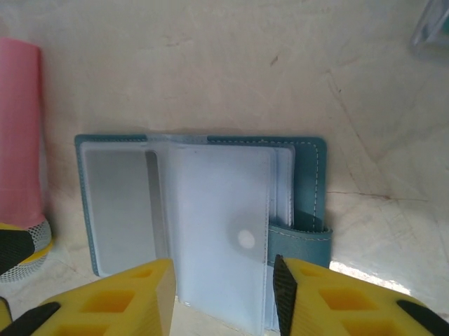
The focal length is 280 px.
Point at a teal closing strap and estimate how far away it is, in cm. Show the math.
Position in the image: (307, 246)
Edges: (268, 245), (330, 248)
Span in pixels = sqrt((330 - 268)**2 + (248 - 245)**2) = 62 px
True span ~ 2.7 cm
Distance = focal length * true span / span in pixels = 280 * 2.7 / 62 = 12.2 cm
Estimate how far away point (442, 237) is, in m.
0.108
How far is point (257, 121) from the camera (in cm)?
13.2
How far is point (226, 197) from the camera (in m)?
0.135
